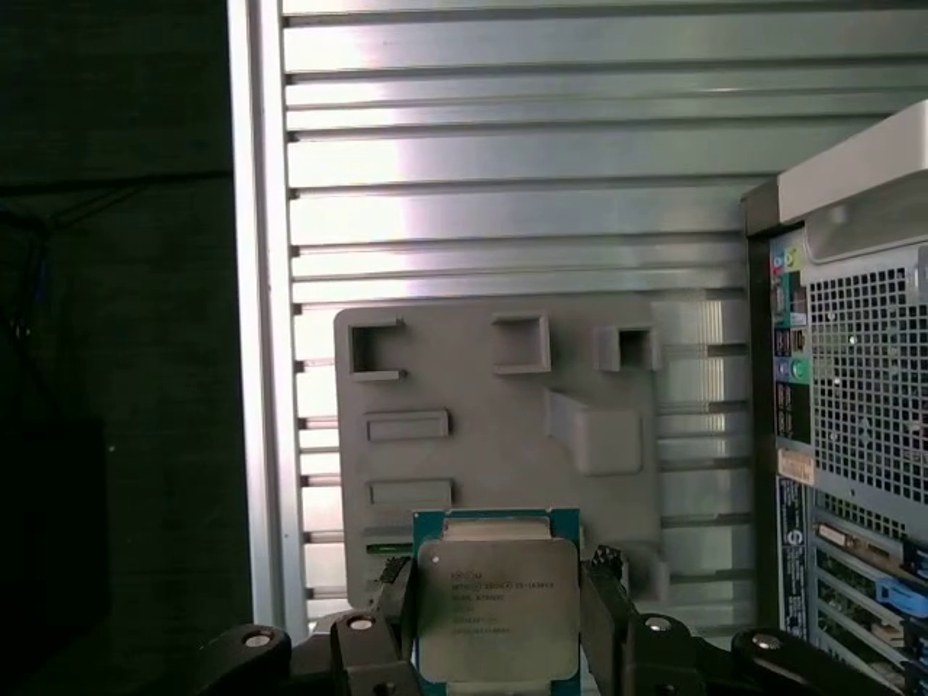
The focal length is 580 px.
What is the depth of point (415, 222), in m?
0.396
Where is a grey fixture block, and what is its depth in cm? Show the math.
Pixel: (395, 427)
Edge pixels: (365, 428), (449, 423)
Span in the image = sqrt((449 - 365)**2 + (428 - 423)**2) = 84 px
True span ~ 5.6 cm
Distance = focal length * true span / span in the image = 580 * 5.6 / 84 = 38.7 cm
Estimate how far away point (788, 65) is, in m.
0.394
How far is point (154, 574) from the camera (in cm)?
121.9
